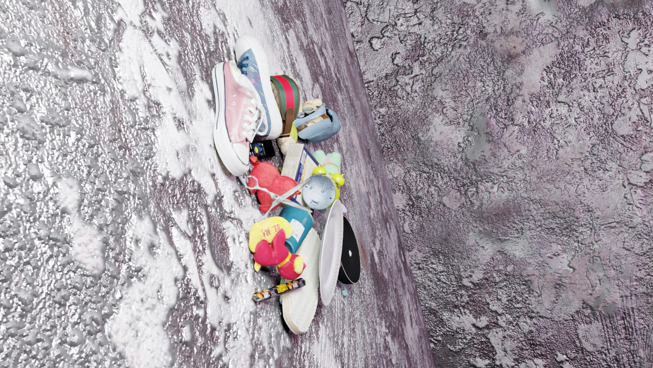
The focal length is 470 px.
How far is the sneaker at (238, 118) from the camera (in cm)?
88.3
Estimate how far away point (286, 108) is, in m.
1.032
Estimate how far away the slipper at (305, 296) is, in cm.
102.2
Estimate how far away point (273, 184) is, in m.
0.909
